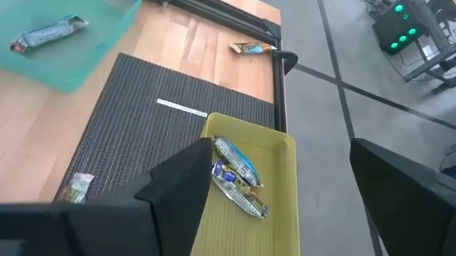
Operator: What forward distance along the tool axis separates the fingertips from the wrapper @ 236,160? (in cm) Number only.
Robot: 32.8
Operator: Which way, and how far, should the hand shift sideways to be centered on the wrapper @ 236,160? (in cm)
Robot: 4.6 left
